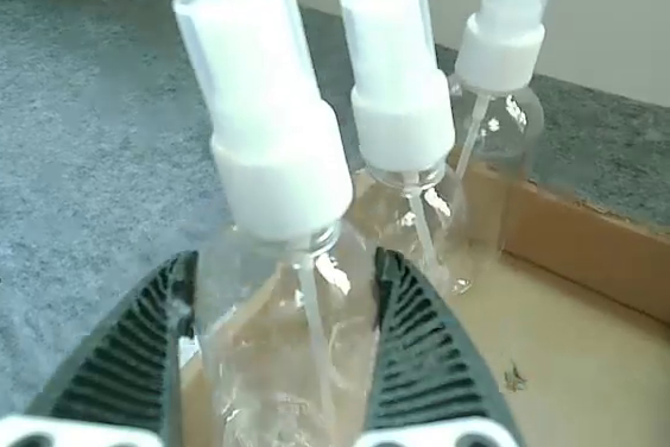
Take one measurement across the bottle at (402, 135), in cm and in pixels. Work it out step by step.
Physical size ≈ 2.3 cm
Edge pixels: (359, 141), (453, 128)
Apparent size = √((453 - 359)² + (141 - 128)²) = 95 px
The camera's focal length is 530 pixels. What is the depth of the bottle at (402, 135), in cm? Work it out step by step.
Depth = focal length · physical size / apparent size = 530 · 2.3 / 95 = 12.8 cm
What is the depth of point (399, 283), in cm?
11.1
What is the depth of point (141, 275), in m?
0.235
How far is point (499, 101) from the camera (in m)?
0.168
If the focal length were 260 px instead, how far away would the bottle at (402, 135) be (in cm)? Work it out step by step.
Depth = focal length · physical size / apparent size = 260 · 2.3 / 95 = 6.3 cm
